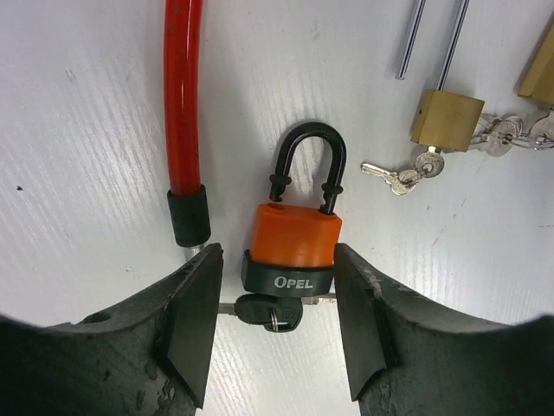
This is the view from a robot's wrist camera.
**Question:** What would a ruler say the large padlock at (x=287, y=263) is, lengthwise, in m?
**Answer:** 0.084

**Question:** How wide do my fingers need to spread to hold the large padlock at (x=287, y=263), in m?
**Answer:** 0.037

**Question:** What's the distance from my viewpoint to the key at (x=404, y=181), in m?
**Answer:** 0.181

